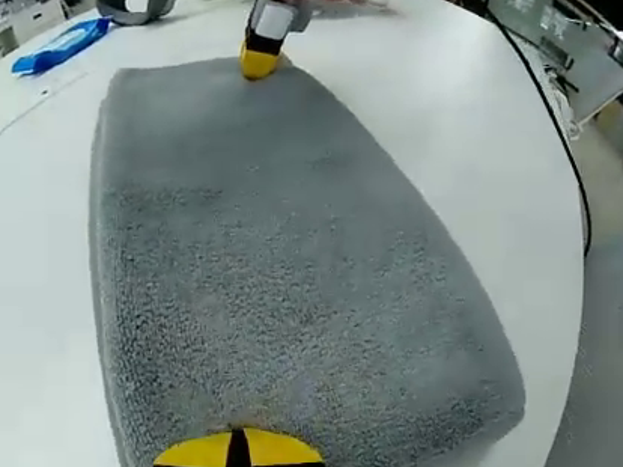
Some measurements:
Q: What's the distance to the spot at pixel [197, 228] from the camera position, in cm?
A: About 15 cm from the camera.
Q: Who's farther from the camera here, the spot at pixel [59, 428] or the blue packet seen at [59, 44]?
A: The blue packet seen at [59, 44] lies farther out.
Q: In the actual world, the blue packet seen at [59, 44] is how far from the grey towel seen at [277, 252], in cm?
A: roughly 55 cm
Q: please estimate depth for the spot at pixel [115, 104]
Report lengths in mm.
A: About 213 mm from the camera.
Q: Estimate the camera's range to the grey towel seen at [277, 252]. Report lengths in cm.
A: It's roughly 15 cm from the lens.
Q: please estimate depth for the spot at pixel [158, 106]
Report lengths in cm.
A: Looks like 21 cm.
